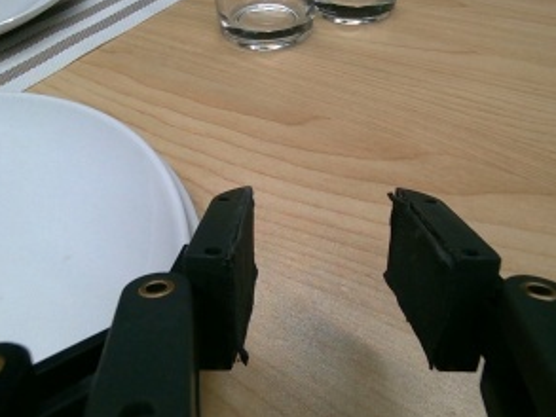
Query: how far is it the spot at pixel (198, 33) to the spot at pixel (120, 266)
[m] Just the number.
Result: 0.176
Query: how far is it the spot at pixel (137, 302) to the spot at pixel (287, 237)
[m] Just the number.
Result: 0.087
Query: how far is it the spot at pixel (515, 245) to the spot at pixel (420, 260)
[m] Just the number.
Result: 0.082
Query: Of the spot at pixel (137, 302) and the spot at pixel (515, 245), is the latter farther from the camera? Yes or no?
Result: yes
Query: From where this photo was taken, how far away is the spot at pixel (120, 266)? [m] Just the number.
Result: 0.134
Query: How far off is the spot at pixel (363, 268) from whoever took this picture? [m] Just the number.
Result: 0.139
